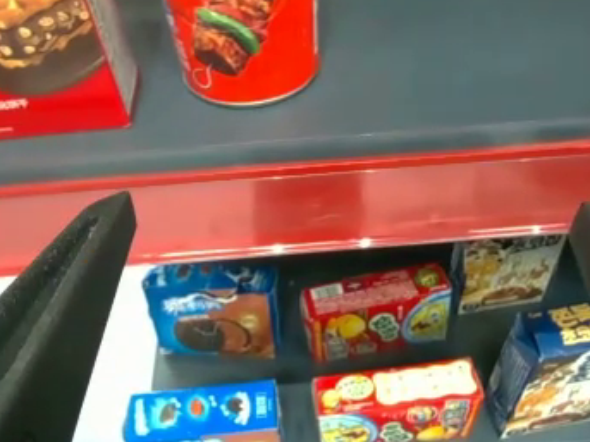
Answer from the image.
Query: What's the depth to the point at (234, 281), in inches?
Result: 23.8 inches
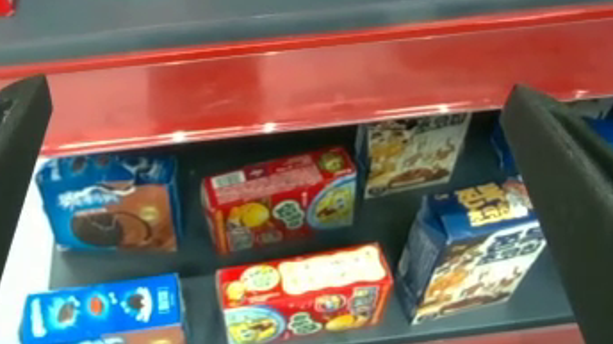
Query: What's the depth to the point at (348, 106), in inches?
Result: 10.1 inches
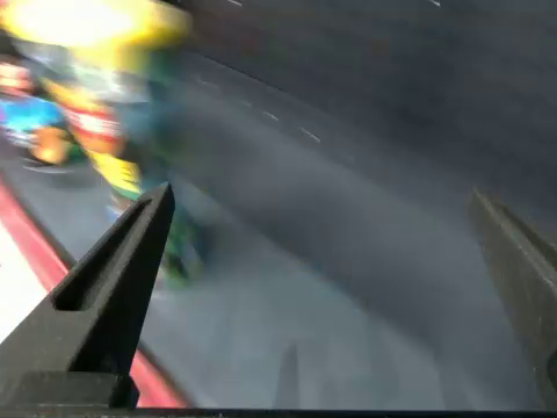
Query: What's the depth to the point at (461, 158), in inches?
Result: 15.5 inches
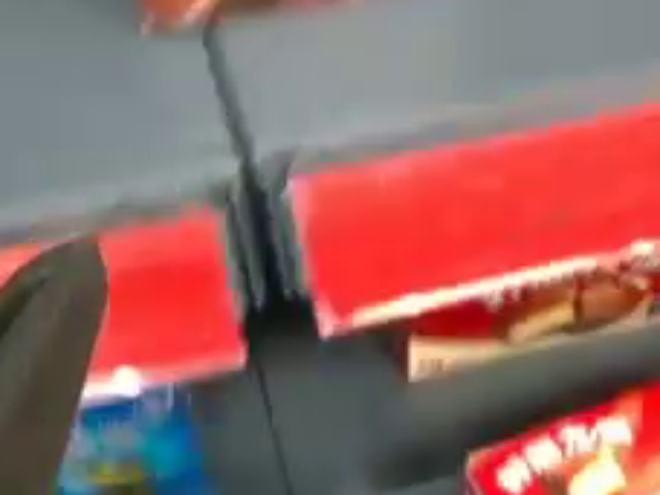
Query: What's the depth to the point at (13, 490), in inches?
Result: 3.8 inches
